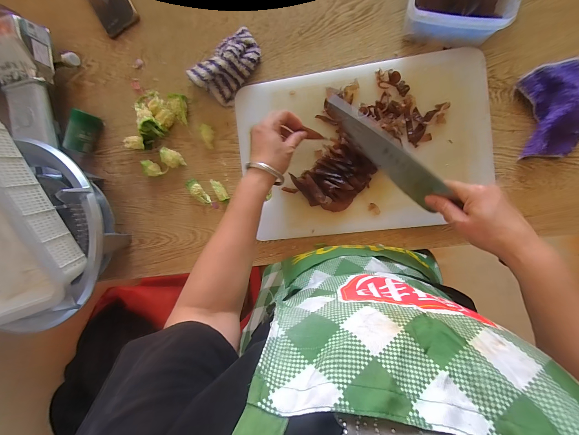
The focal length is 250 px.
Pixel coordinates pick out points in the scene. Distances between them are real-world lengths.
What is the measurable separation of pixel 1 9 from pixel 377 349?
830 mm

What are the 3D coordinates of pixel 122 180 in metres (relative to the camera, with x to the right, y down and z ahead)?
(-0.346, -0.076, 0.523)

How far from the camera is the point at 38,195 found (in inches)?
15.63

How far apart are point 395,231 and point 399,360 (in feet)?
1.072

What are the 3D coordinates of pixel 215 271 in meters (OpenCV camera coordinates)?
(-0.088, 0.065, 0.303)

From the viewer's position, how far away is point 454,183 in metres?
0.313

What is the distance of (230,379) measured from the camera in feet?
0.541

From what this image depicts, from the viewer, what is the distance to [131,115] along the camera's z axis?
20.48 inches

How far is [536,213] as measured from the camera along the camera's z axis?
0.432 m

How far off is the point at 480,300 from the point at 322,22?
0.938m

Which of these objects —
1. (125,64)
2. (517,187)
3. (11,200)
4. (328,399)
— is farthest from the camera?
(125,64)

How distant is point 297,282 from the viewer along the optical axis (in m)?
0.372

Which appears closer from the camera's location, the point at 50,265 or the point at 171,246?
the point at 50,265

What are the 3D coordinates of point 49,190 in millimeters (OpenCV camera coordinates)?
(-413, -46, 434)

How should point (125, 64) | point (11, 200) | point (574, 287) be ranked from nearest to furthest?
point (574, 287), point (11, 200), point (125, 64)

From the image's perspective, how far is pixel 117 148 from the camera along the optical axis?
0.538 metres

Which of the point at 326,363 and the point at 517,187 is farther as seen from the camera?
the point at 517,187

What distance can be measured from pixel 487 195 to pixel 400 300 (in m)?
0.179

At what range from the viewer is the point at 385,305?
0.203m

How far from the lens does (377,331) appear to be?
6.93 inches

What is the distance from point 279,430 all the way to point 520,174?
1.730ft

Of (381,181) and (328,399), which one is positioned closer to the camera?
(328,399)

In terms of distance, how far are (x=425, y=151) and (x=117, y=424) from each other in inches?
19.65
